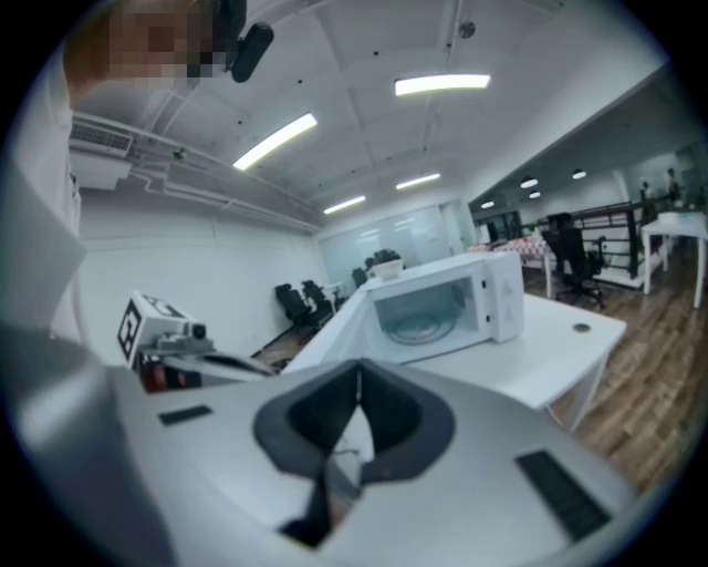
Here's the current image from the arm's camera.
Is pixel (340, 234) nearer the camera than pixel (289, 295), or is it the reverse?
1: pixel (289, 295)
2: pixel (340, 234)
1
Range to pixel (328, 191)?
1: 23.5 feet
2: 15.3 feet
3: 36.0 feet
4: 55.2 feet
2
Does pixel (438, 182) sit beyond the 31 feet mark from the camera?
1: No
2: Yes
1
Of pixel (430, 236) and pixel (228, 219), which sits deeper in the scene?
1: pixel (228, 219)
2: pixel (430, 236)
2
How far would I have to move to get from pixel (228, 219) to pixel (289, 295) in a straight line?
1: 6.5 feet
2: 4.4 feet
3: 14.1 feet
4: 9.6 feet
1
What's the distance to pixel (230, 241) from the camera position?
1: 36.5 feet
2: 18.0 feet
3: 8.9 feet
3
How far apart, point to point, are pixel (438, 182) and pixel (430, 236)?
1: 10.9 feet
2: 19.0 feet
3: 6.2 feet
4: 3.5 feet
3
